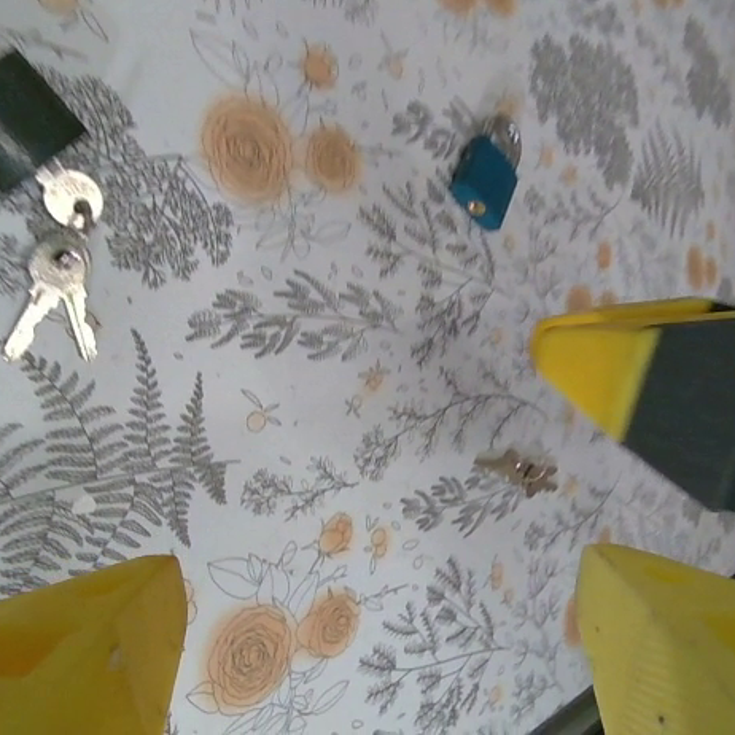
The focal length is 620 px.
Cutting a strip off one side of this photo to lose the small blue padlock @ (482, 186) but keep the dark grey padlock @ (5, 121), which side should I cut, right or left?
right
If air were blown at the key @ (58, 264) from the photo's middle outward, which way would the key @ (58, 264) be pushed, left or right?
left
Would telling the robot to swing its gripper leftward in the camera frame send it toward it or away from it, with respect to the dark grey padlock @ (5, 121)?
toward it
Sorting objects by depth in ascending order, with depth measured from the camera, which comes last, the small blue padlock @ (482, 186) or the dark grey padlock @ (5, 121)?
the small blue padlock
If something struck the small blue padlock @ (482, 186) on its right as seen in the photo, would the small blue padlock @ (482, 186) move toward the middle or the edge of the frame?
the middle
